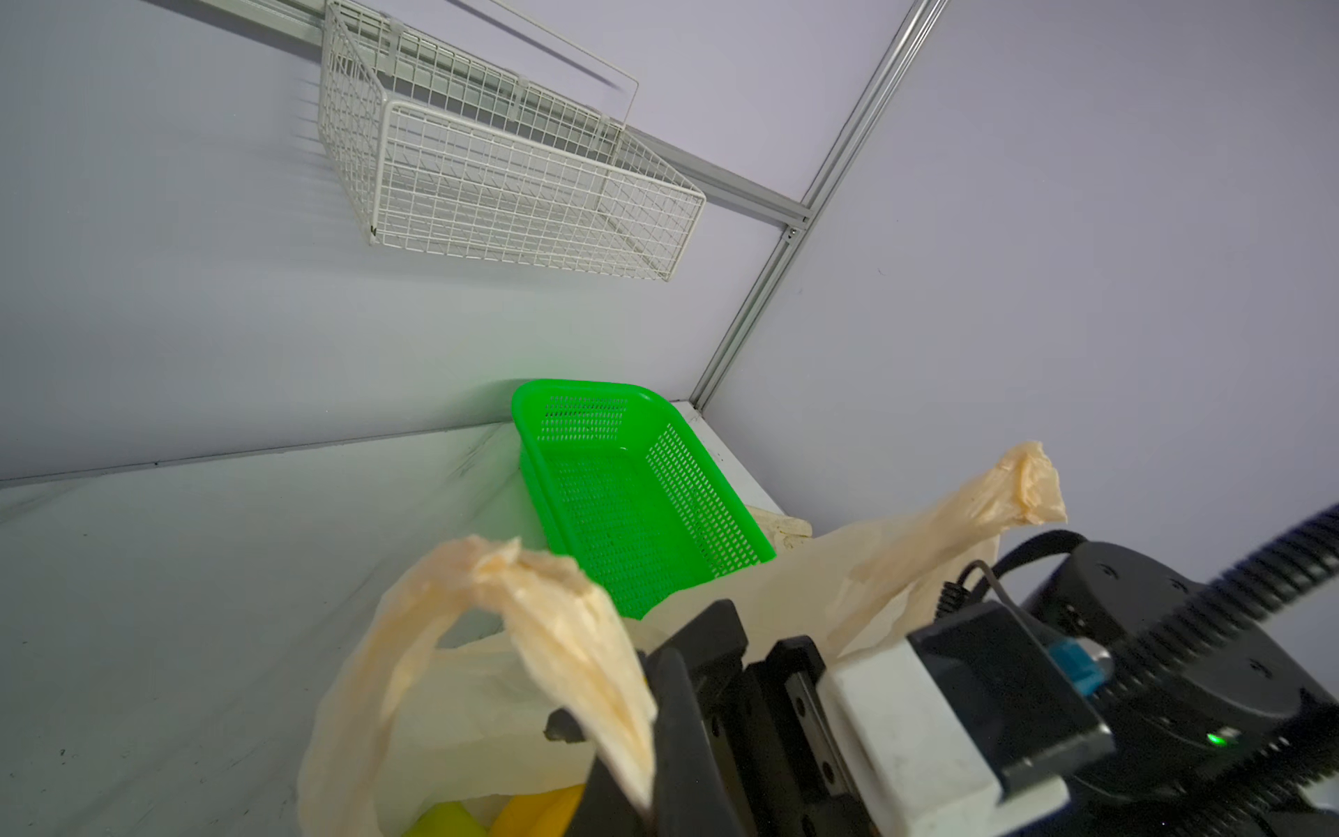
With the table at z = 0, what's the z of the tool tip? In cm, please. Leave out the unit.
37.4
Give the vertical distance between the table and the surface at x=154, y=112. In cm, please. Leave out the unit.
29.0
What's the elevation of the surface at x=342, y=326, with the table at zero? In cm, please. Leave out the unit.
13.3
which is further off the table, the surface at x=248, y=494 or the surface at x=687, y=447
surface at x=687, y=447
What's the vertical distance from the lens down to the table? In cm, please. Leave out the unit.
46.1
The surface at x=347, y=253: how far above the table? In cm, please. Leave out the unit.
20.9
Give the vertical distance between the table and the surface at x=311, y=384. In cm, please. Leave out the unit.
6.6
